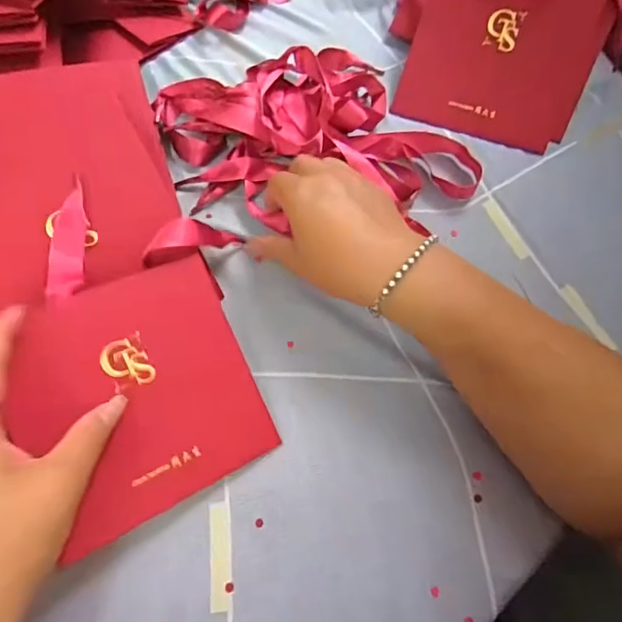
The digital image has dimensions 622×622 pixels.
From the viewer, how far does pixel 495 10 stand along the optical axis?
41.3 cm

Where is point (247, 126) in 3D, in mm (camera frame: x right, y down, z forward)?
(-52, -149, 378)

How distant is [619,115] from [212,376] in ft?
1.433

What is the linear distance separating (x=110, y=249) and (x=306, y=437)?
0.606 feet

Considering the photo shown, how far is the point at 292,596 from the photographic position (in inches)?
11.15

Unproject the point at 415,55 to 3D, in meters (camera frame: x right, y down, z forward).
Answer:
(0.093, -0.231, 0.430)

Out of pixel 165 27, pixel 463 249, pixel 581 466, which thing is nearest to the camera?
pixel 581 466

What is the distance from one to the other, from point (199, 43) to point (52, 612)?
0.469 metres

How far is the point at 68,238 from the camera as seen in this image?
0.304 meters

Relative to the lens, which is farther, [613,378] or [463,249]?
[463,249]

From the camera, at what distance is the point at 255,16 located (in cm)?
47.2

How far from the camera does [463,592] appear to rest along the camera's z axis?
0.958 feet

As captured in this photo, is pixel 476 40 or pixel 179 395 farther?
pixel 476 40

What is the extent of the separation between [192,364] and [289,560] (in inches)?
5.21

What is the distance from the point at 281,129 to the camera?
1.217 feet

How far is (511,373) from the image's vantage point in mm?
275

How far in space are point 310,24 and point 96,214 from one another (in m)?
0.314

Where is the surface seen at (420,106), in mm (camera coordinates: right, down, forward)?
(98, -187, 436)

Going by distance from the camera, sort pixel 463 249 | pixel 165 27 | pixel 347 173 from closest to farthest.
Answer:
1. pixel 347 173
2. pixel 463 249
3. pixel 165 27

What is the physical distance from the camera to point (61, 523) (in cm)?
21.8

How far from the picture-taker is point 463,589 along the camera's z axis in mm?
292

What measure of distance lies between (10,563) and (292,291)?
0.231m

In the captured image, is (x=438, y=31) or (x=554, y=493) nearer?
(x=554, y=493)
